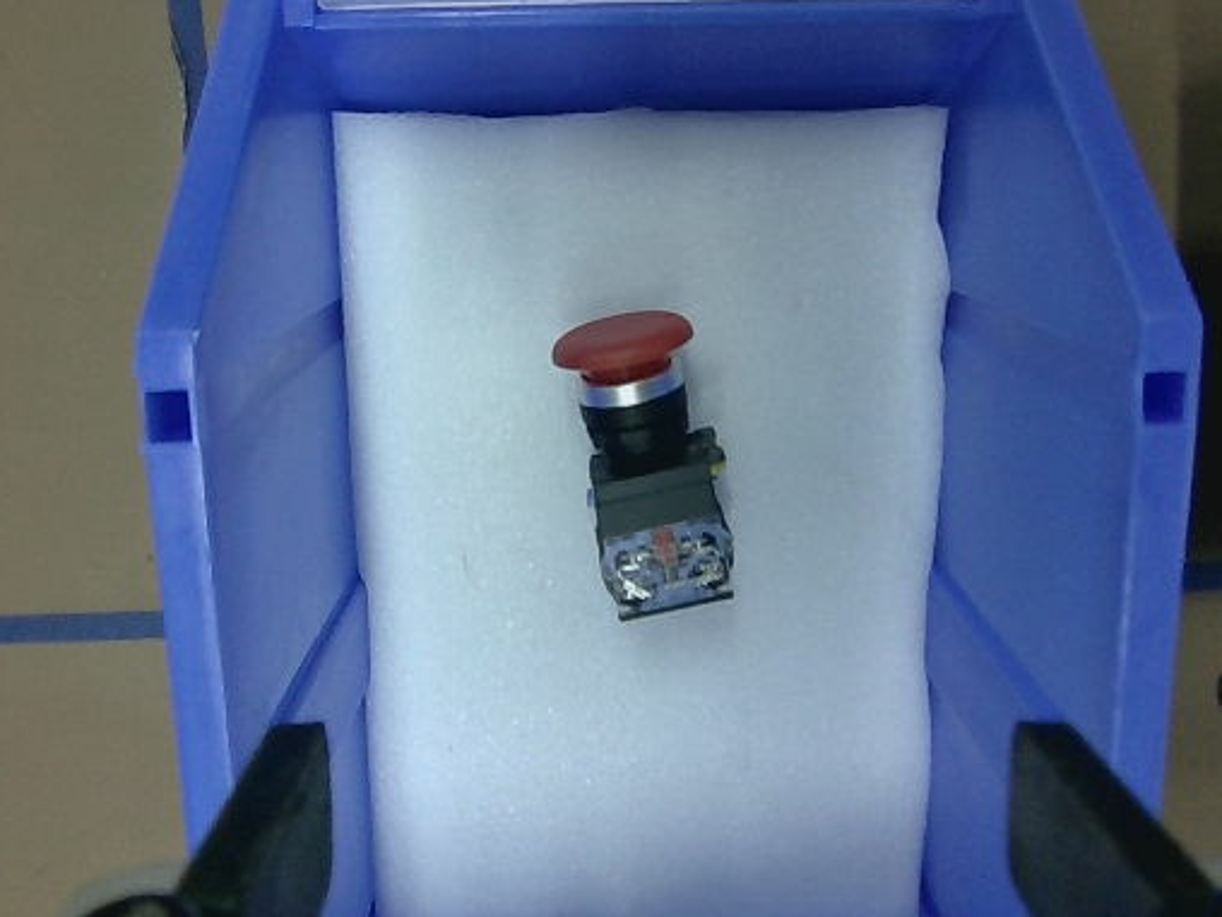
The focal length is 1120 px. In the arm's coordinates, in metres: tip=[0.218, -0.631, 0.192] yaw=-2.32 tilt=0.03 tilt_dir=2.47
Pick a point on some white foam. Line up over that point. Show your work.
White foam: pixel (718, 759)
Spot straight below the gripper: (642, 487)
Offset right in the picture ≈ 0.023 m
Offset up in the picture ≈ -0.096 m
Picture right, in the arm's axes = (cos(yaw), sin(yaw)) = (cos(-2.32), sin(-2.32)) = (-0.681, -0.732)
Picture up, in the arm's axes = (-sin(yaw), cos(yaw)) = (0.732, -0.681)
Move = offset right * picture right + offset up * picture up = 0.023 * (-0.681, -0.732) + (-0.096) * (0.732, -0.681) = (-0.086, 0.049) m
Goal = tip + move = (0.218, -0.631) + (-0.086, 0.049) = (0.132, -0.582) m
Distance to move = sqrt((-0.086)^2 + 0.049^2) = 0.099 m
Lined up to begin with (within 0.02 m)? 0.099 >= 0.02, so no
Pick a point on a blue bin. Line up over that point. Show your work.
Blue bin: pixel (915, 1)
Spot straight below the gripper: (642, 487)
Offset right in the picture ≈ 0.068 m
Offset up in the picture ≈ 0.122 m
Picture right, in the arm's axes = (cos(yaw), sin(yaw)) = (cos(-2.32), sin(-2.32)) = (-0.681, -0.732)
Picture up, in the arm's axes = (-sin(yaw), cos(yaw)) = (0.732, -0.681)
Move = offset right * picture right + offset up * picture up = 0.068 * (-0.681, -0.732) + 0.122 * (0.732, -0.681) = (0.043, -0.133) m
Goal = tip + move = (0.218, -0.631) + (0.043, -0.133) = (0.261, -0.764) m
Distance to move = sqrt(0.043^2 + (-0.133)^2) = 0.140 m
Lined up to begin with (within 0.02 m)? 0.140 >= 0.02, so no
